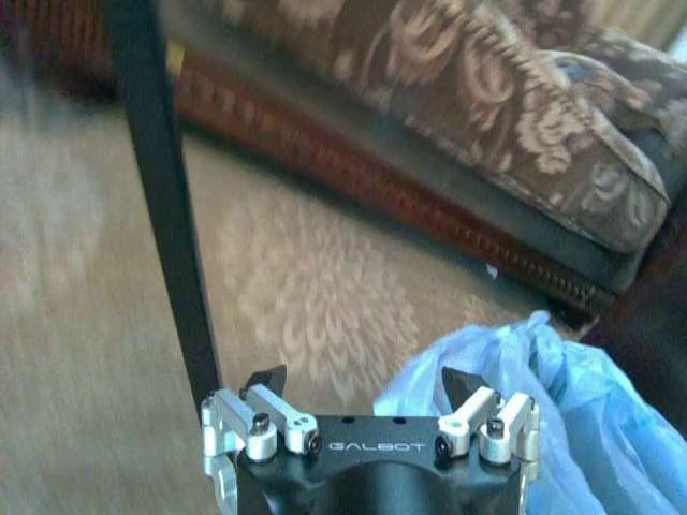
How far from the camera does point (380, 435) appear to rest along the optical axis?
12.8cm

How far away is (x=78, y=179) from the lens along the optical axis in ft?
1.791

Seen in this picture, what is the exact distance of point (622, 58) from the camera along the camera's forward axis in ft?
4.265

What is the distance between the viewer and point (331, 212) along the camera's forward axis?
0.884m

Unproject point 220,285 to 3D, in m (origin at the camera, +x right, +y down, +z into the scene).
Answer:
(-0.206, 0.031, 0.561)

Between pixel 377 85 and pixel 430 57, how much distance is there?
0.352 ft

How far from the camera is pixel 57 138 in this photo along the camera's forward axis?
571mm

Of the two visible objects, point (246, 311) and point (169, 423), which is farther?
point (246, 311)

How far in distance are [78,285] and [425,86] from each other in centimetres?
59.7

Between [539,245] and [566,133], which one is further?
[539,245]

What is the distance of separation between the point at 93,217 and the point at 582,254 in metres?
1.250

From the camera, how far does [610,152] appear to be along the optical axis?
2.779 feet

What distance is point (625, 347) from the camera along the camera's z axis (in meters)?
0.639

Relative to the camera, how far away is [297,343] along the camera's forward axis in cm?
57.1

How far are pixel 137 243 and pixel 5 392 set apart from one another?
8.86 inches

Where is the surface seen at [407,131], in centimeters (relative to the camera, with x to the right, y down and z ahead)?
(13.1, -21.6, 78.0)

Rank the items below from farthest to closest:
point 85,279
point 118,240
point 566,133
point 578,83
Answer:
point 578,83
point 566,133
point 118,240
point 85,279

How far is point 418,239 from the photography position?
1058 mm

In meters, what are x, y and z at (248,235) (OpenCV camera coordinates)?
(-0.193, -0.036, 0.673)

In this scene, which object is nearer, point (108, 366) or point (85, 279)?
point (108, 366)

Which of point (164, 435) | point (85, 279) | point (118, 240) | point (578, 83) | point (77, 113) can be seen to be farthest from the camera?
point (578, 83)

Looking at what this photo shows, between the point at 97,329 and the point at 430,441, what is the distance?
445mm

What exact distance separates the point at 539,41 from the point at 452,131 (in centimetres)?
93.0
